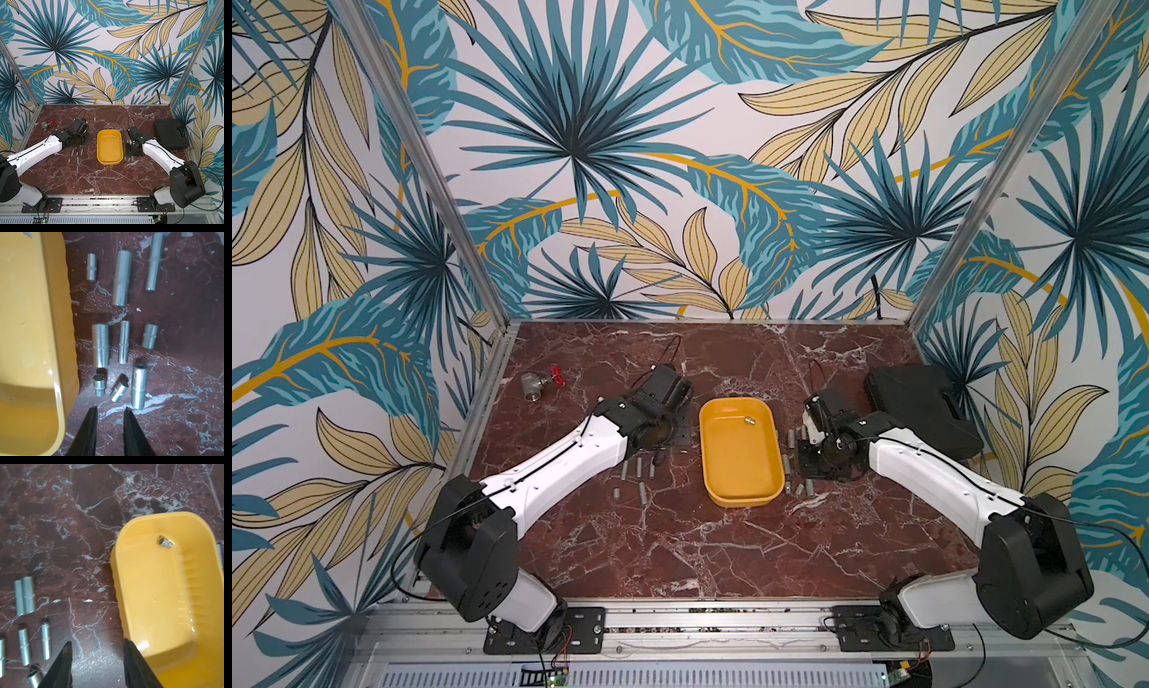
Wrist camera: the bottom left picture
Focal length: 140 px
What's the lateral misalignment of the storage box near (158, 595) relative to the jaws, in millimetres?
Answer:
Right: 107 mm.
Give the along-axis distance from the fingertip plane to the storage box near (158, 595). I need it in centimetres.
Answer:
14.1 cm.
